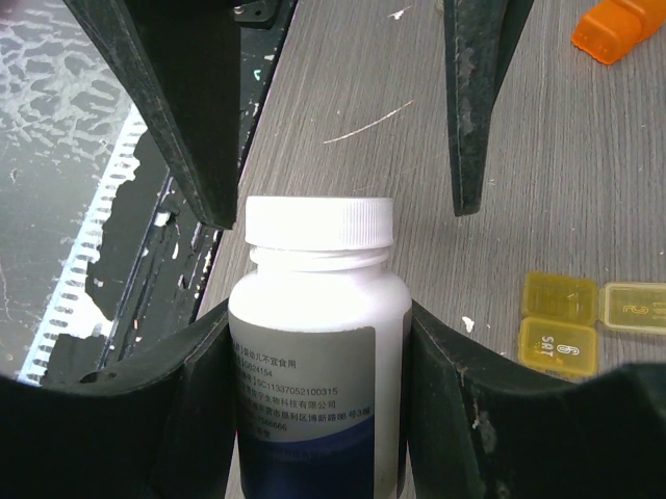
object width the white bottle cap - 1.2 centimeters.
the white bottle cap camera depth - 9.3 centimeters.
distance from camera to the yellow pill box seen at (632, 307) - 23.1 centimeters.
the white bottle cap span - 3.6 centimeters.
